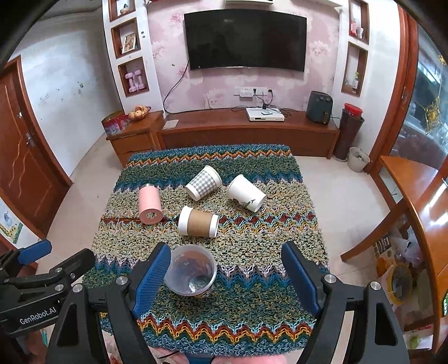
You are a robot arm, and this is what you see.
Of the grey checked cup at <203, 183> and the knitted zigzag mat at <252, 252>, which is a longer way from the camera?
I think the grey checked cup.
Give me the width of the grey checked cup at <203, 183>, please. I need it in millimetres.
Close to 61 millimetres.
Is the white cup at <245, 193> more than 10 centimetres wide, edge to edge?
no
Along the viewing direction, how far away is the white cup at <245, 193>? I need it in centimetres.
42.2 centimetres.
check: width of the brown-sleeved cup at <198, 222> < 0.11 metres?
yes
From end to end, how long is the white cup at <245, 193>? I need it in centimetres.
I'd say 9.4 centimetres.
